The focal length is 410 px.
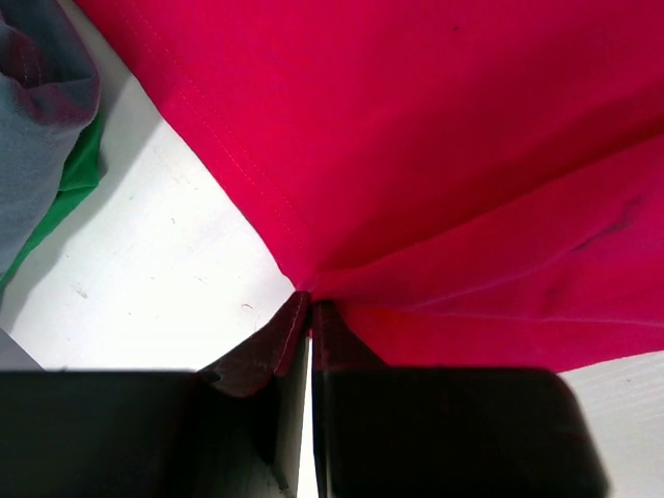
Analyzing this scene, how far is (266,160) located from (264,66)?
0.113ft

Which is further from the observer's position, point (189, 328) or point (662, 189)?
point (189, 328)

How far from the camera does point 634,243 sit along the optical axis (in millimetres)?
129

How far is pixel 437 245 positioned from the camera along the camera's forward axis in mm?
152

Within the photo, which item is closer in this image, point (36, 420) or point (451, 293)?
point (36, 420)

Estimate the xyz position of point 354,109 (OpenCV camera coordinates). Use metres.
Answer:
(0.009, -0.051, 0.141)

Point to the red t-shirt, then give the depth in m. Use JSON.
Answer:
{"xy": [446, 135], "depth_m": 0.135}

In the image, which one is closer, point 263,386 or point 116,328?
point 263,386

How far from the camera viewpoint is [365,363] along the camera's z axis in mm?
84

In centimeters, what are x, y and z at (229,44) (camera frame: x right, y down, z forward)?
(-3.5, -7.5, 14.3)

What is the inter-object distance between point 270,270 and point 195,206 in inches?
1.73

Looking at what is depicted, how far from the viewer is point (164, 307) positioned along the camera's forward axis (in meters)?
0.219

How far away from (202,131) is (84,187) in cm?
6.5

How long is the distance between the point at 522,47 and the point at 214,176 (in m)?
0.121

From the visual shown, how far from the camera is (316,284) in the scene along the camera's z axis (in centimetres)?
16.7

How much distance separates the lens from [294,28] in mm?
133

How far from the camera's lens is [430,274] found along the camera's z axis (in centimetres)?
15.4

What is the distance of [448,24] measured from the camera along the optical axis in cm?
11.9
